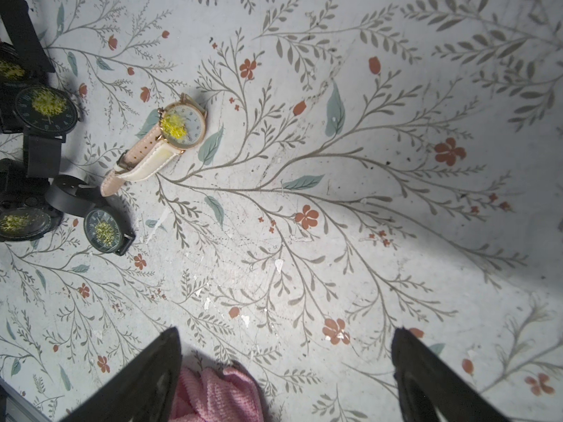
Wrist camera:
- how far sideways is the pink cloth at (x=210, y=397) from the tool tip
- 0.061 m left
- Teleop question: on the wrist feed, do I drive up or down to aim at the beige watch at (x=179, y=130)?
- up
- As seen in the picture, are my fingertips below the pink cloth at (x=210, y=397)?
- no
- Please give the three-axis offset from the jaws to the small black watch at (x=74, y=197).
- 0.188 m left, then 0.004 m up, then 0.122 m forward
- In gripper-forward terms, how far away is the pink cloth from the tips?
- ~0.037 m
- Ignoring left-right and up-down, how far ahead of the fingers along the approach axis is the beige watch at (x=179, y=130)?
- ~0.112 m
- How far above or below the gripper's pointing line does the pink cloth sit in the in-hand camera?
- 0.112 m down
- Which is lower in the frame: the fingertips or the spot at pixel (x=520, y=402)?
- the spot at pixel (x=520, y=402)
